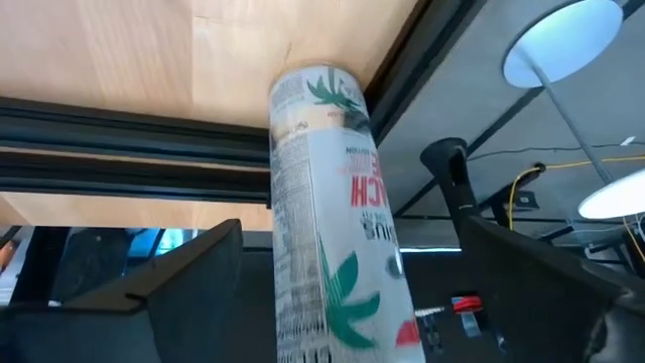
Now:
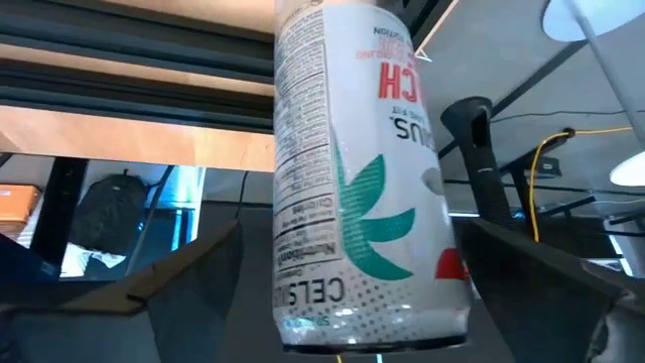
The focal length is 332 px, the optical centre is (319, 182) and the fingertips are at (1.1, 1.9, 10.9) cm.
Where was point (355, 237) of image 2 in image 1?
[338, 319]
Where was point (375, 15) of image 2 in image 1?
[347, 137]
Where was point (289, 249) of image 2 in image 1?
[289, 325]
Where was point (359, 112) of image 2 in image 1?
[337, 218]
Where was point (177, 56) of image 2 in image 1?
[179, 151]
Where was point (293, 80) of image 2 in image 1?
[288, 190]
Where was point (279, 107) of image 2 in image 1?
[277, 207]
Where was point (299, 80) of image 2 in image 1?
[292, 190]
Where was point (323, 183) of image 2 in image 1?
[312, 275]
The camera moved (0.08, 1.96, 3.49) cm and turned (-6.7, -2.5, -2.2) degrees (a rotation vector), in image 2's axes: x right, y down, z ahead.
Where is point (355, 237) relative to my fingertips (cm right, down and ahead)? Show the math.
In image 1: (338, 319)
Lens distortion: small
Without the rotation = (338, 319) rotated by (6.7, 2.5, 2.2) degrees = (347, 277)
Shift in y = 277 - 237 = 40 px
Pixels from centre = 277 - 182 = 95 px
Depth = (focal length × move down - pixels from centre × move ahead) / shift = (332 × 1.96 - 95 × 3.49) / 40 = (650.72 - 331.55) / 40 = 319.17 / 40 = 8.0 cm
Right of the camera = (x - centre x) × depth / focal length = (355 - 319) × 8.0 / 332 = 0.9 cm
Down from the camera = (y - centre y) × depth / focal length = (237 - 182) × 8.0 / 332 = 1.3 cm
Offset = (right, down, depth) - fingertips = (0.9, 1.3, 8.0) - (1.1, 1.9, 10.9) = (-0.2, -0.6, -2.9) cm
Would the fingertips close on that exact spot? maybe
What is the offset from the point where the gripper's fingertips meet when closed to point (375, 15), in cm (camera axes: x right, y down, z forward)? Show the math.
In image 1: (347, 137)
Lens distortion: small
Without the rotation = (347, 137) rotated by (6.7, 2.5, 2.2) degrees = (365, 98)
Shift in y = 98 - 15 = 83 px
Pixels from centre = 98 - 182 = -84 px
Depth = (focal length × move down - pixels from centre × move ahead) / shift = (332 × 1.96 - (-84) × 3.49) / 83 = (650.72 - (-293.16)) / 83 = 943.88 / 83 = 11.4 cm
Right of the camera = (x - centre x) × depth / focal length = (375 - 319) × 11.4 / 332 = 1.9 cm
Down from the camera = (y - centre y) × depth / focal length = (15 - 182) × 11.4 / 332 = -5.7 cm
Offset = (right, down, depth) - fingertips = (1.9, -5.7, 11.4) - (1.1, 1.9, 10.9) = (0.8, -7.6, 0.5) cm
Would the fingertips close on that exact spot? no
